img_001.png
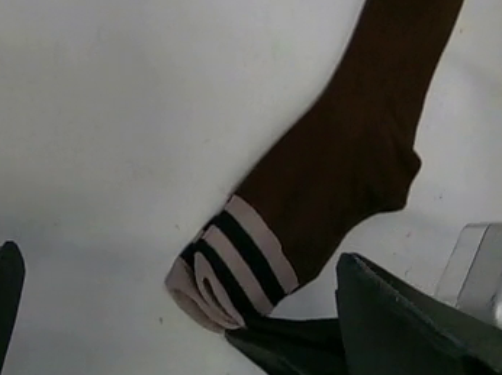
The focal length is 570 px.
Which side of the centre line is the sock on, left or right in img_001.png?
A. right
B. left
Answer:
A
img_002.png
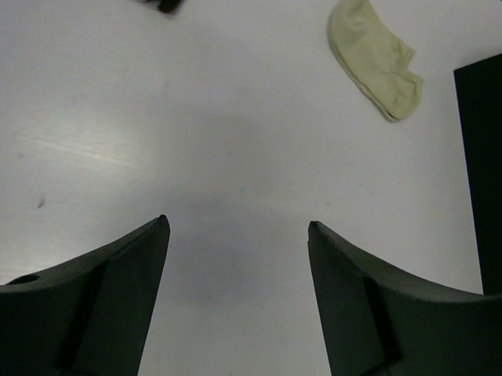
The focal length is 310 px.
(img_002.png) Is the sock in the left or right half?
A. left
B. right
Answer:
B
